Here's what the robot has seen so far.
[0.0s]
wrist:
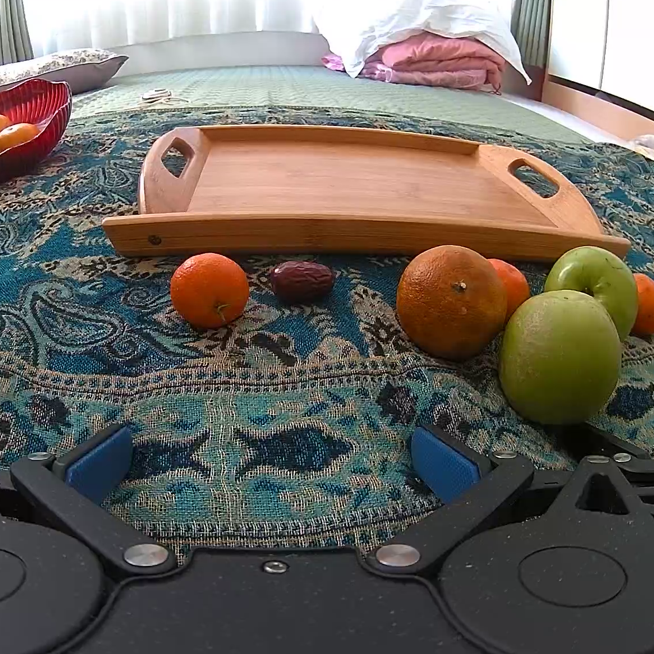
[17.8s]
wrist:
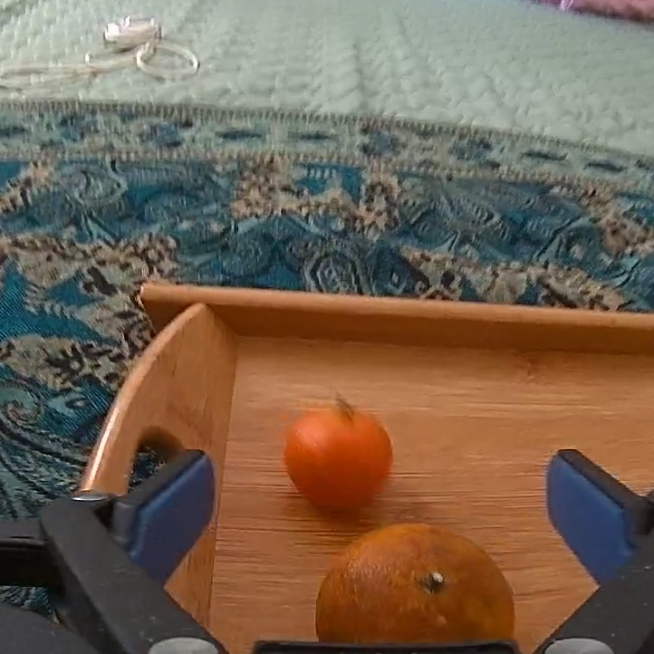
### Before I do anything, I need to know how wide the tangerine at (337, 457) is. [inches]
About 1.5 inches, judging by the image.

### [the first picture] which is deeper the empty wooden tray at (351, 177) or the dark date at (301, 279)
Looks like the empty wooden tray.

